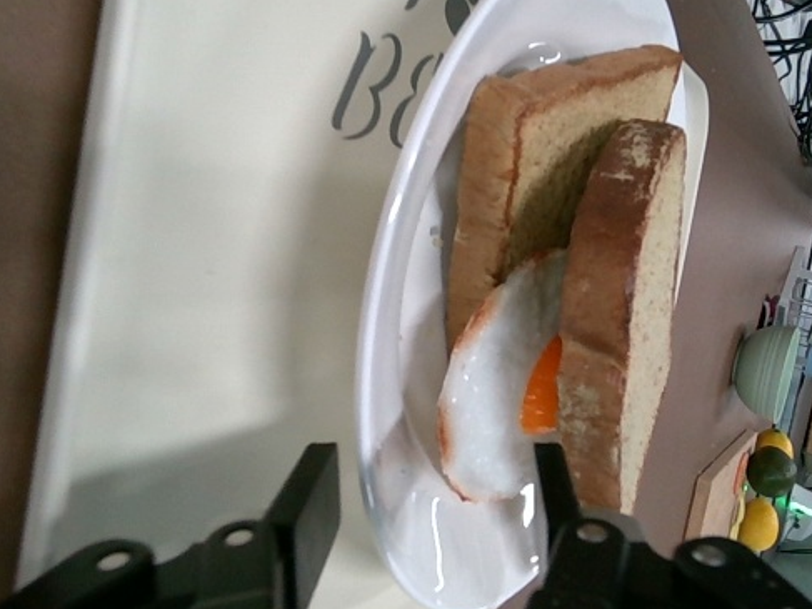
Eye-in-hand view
(1) Compute the depth of the white egg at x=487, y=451 in camera coordinates. Reply in plain English.
Solution: Its depth is about 0.195 m.
(2) State the lateral offset of the white egg with respect to the gripper tips. Reply in plain English.
Solution: Roughly 0.014 m right for the white egg.
